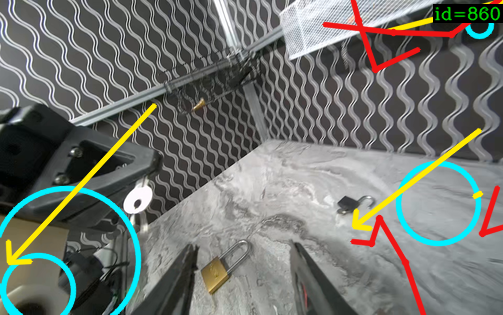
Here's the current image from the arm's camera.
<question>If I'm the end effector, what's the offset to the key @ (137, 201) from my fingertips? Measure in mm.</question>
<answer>left 71 / up 5 / forward 34</answer>
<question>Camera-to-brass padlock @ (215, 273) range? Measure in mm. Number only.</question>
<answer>357</answer>
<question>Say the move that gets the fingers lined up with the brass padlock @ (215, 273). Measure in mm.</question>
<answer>left 51 / down 278</answer>
